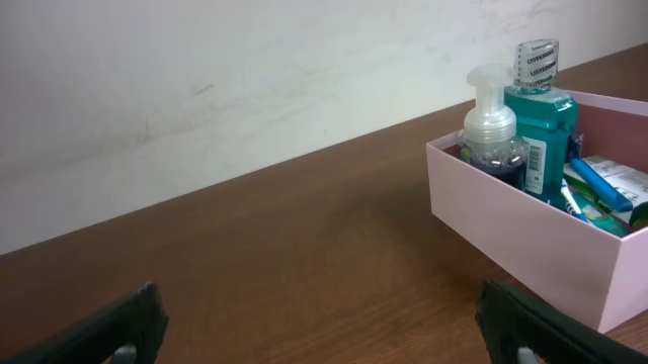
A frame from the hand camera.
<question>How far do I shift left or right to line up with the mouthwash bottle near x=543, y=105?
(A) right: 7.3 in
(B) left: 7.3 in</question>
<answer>A</answer>
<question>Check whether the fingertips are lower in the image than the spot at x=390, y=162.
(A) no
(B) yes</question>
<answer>B</answer>
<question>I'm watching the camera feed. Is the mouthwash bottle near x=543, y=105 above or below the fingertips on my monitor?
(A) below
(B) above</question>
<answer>B</answer>
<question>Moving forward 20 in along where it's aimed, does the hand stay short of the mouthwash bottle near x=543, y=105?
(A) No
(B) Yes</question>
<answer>A</answer>
